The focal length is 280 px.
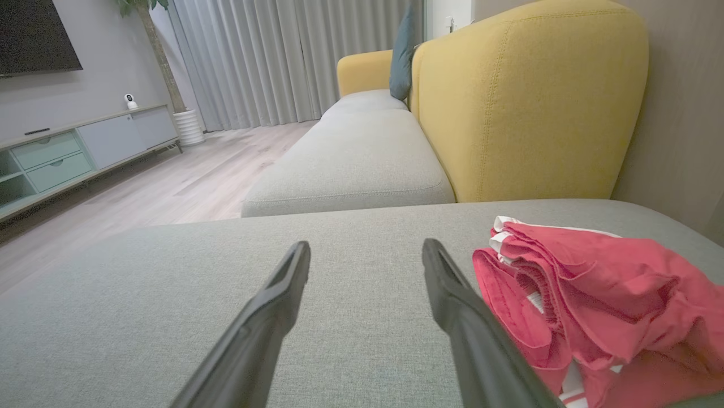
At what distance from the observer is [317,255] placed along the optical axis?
1.252ft

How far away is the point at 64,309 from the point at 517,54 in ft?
2.601

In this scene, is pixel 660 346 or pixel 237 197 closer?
pixel 660 346

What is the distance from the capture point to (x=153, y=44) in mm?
2805

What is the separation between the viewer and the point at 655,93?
0.464 m

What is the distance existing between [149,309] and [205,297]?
0.071 m

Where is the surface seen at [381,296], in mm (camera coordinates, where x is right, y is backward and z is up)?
(21, -304, -76)

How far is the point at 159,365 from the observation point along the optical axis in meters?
0.267

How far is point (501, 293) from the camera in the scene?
280 mm

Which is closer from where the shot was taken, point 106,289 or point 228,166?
point 106,289

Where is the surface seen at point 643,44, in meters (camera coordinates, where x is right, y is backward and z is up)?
(0.479, -0.441, 0.309)

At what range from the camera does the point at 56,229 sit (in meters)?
1.565

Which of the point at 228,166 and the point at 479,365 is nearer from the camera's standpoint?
the point at 479,365

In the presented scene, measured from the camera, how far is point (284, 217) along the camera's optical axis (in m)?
0.529

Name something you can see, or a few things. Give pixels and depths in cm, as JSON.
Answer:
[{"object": "low sideboard", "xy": [73, 147], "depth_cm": 185.4}]

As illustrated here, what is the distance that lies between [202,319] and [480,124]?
568mm

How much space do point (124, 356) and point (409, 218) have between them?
0.399 m

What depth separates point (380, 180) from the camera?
27.25 inches
